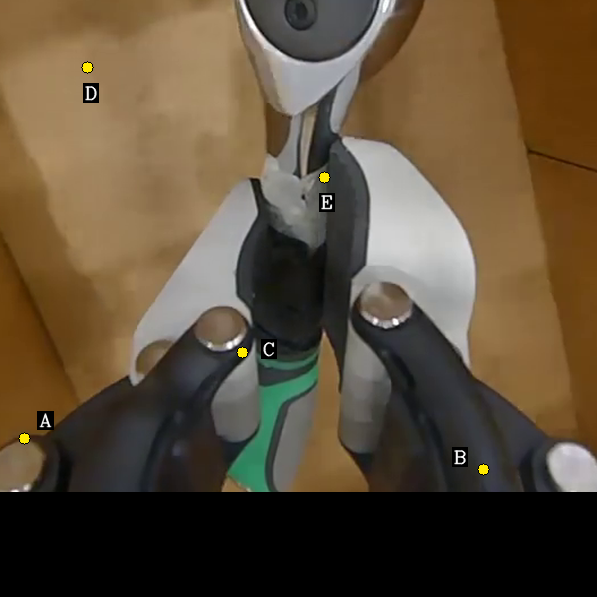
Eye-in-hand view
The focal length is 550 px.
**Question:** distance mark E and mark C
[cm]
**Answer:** 4.0

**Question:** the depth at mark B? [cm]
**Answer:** 7.0

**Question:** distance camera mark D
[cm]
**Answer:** 20.4

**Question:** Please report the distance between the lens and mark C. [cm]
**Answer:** 8.8

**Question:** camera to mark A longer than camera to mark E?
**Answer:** no

